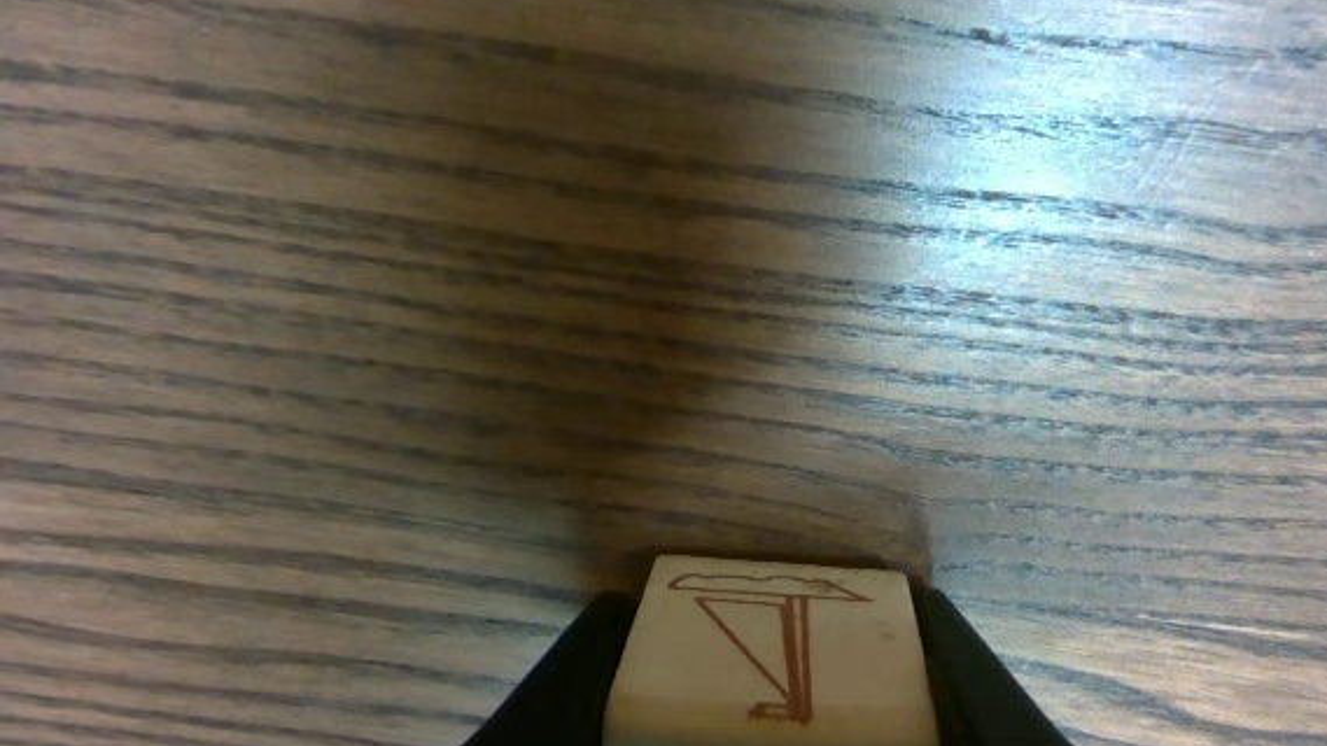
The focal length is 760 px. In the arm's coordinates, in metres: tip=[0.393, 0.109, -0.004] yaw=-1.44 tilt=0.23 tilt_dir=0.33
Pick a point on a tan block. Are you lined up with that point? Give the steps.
Tan block: pixel (770, 691)
Spot straight below the gripper: (741, 635)
Gap right in the picture: about 0.004 m
Gap up in the picture: about 0.008 m (measured parallel to the ground, though from here the point appears below the landing spot)
Picture right, in the arm's axes = (cos(yaw), sin(yaw)) = (cos(-1.44), sin(-1.44)) = (0.130, -0.991)
Picture up, in the arm's axes = (-sin(yaw), cos(yaw)) = (0.991, 0.130)
Move = gap right * picture right + gap up * picture up = 0.004 * (0.130, -0.991) + 0.008 * (0.991, 0.130) = (0.008, -0.003) m
New position = tip + move = (0.393, 0.109) + (0.008, -0.003) = (0.401, 0.106) m
Distance to move = sqrt(0.008^2 + (-0.003)^2) = 0.009 m
Lined up (within 0.02 m)? 0.009 < 0.02, so yes
